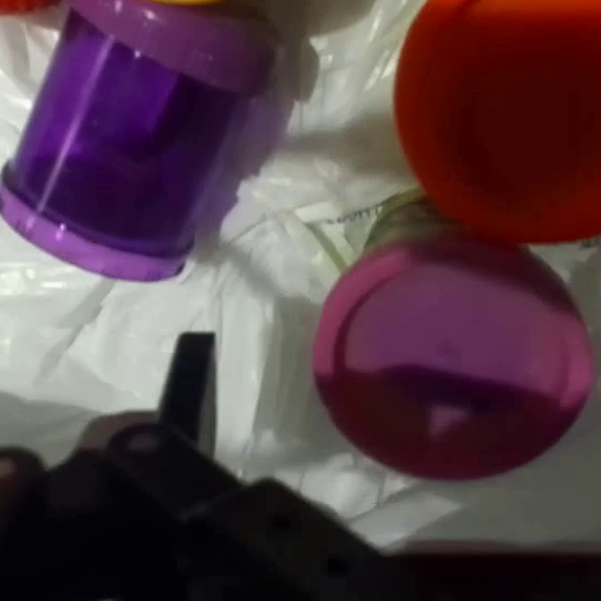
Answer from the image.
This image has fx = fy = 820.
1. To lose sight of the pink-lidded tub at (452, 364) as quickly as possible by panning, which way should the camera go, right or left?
left
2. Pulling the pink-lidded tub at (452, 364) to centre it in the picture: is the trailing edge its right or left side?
right
